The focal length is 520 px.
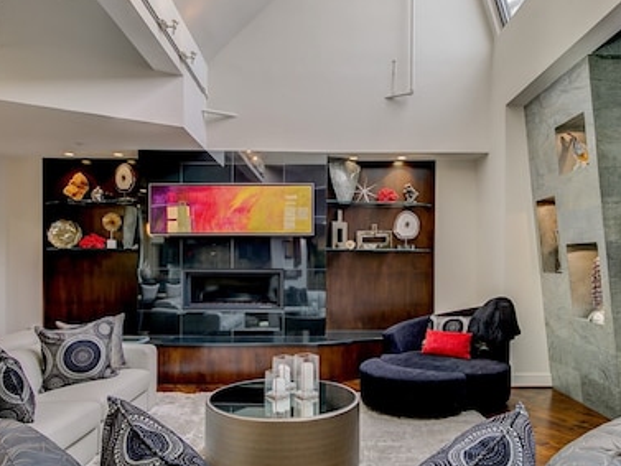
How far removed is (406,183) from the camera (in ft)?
20.6

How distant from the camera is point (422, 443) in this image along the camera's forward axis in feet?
10.9

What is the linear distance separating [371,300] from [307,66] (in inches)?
110

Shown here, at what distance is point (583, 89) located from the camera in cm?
400

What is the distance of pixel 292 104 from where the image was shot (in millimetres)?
5690

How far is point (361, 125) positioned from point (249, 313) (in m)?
2.44

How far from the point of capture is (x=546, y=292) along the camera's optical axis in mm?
4822

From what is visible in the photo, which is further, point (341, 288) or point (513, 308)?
point (341, 288)

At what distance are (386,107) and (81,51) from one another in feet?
10.1

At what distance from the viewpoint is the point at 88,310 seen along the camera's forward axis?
637 cm

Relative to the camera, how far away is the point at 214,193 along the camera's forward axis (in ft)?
18.8

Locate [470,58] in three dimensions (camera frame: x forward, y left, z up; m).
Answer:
(5.71, -1.72, 1.87)

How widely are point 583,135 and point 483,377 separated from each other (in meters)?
2.21

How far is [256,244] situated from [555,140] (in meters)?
3.21

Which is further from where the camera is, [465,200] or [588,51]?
[465,200]

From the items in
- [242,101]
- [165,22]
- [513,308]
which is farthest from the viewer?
[242,101]

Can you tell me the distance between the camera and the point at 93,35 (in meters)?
4.11

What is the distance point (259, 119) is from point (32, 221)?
123 inches

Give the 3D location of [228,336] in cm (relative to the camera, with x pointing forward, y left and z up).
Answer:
(570, 92, -116)

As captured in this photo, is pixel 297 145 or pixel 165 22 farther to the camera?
pixel 297 145

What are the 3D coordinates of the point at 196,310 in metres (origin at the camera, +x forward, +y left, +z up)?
(5.79, 1.29, -0.88)

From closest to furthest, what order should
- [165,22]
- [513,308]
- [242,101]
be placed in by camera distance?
1. [165,22]
2. [513,308]
3. [242,101]

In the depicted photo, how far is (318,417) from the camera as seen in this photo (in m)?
2.67
